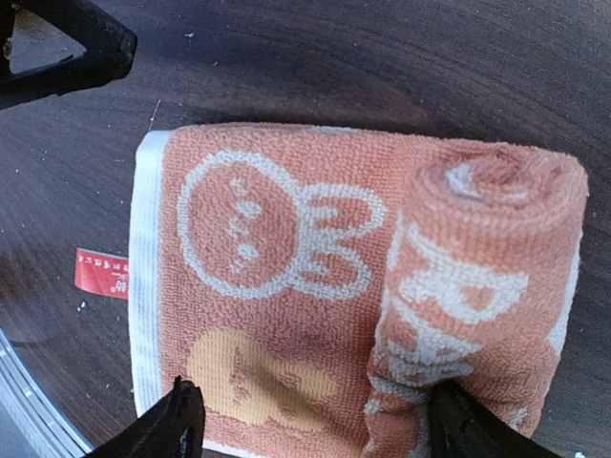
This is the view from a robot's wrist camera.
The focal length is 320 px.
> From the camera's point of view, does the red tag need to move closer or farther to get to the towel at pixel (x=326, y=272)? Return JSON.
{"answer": "closer"}
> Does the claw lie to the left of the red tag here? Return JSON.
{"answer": false}
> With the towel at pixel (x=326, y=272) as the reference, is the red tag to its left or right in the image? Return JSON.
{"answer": "left"}
